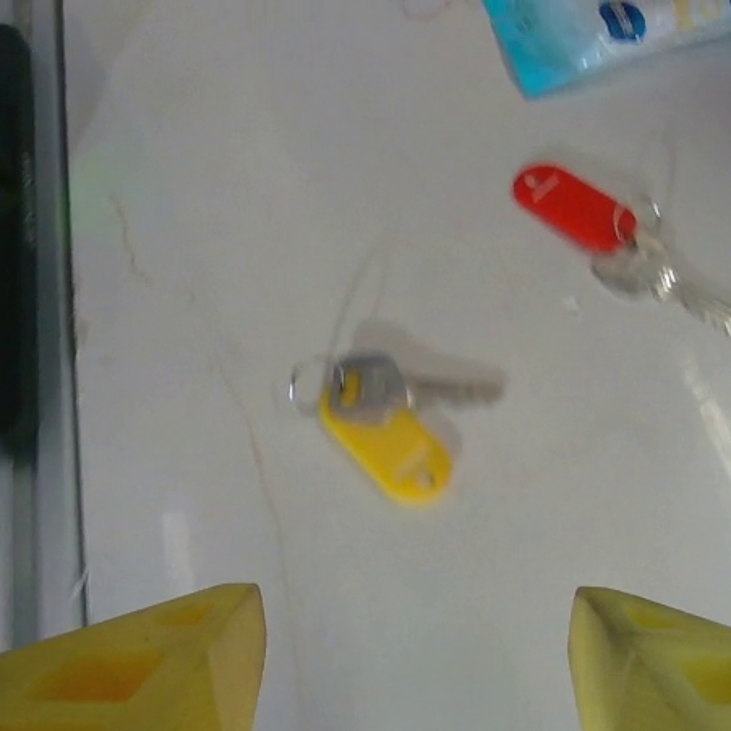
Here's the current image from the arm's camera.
> Which way should a wrist camera swing, left or right, to re-center its view from the blue packet at (657, 29) to the yellow key at (386, 428)?
left
> Turn the photo upside down with a half-turn. Is the yellow key at (386, 428) then to the left or right of the red key at (584, 211)?
right
> The red key at (584, 211) lands on which side, right or left, if the image is flipped side-to-side?
left
